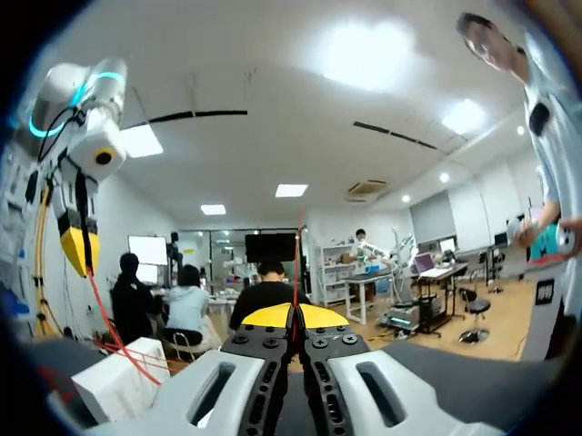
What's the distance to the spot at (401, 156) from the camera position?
277.1 centimeters

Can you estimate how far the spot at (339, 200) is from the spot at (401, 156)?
208.9 centimeters

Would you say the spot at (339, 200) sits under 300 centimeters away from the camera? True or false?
false

